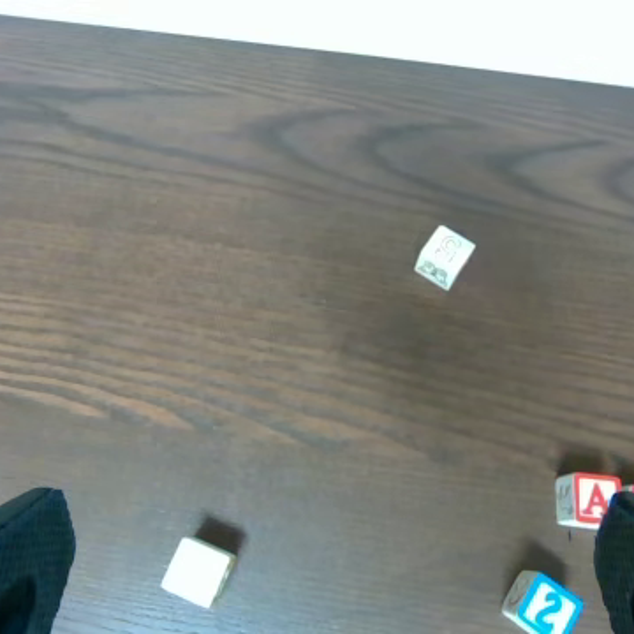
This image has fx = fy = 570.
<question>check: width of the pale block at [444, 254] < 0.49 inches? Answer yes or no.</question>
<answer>No.</answer>
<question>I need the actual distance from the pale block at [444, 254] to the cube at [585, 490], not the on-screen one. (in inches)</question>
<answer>7.1</answer>
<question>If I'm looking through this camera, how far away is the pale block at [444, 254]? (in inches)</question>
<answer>16.1</answer>
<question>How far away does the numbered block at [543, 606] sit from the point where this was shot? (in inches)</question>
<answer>12.9</answer>
